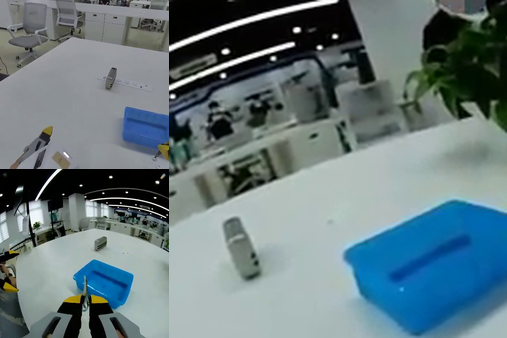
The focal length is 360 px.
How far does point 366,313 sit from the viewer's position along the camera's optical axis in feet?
1.104

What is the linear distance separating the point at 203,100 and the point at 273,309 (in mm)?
4714

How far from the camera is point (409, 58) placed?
313.9cm

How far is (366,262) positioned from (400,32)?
3.104 m

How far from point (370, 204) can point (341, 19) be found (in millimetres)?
4912

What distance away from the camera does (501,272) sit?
31.9cm

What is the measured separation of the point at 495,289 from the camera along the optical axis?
31.6cm

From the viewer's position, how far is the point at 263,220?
0.757 m

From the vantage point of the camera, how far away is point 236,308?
417 mm

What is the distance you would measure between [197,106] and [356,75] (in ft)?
7.129

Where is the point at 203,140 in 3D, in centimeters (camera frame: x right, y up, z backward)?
(-178.0, 45.9, -465.6)

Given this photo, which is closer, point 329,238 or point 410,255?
point 410,255

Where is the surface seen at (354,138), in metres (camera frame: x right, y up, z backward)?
(0.138, 0.250, -2.900)

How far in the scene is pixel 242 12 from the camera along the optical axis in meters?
4.072

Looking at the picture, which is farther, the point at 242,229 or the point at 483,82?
the point at 483,82

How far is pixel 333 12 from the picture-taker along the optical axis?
488.3 centimetres

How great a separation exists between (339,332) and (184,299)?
0.957 ft

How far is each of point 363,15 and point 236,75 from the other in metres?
2.049

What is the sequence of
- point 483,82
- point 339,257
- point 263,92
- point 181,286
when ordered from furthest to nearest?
point 263,92 → point 483,82 → point 181,286 → point 339,257

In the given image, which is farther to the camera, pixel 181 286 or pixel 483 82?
pixel 483 82

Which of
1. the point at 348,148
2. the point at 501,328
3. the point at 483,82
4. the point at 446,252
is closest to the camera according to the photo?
the point at 501,328

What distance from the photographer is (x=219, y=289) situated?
0.483 meters

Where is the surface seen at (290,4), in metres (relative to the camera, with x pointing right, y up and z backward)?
(-0.529, 2.159, -4.259)
